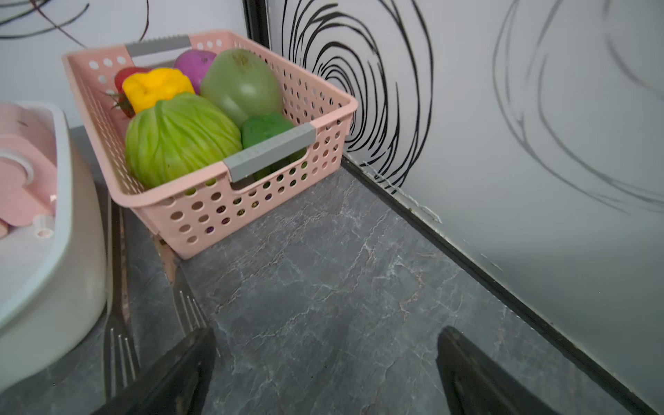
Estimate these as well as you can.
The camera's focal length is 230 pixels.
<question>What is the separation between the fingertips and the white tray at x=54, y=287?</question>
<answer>Around 5.9 inches, I'd say.</answer>
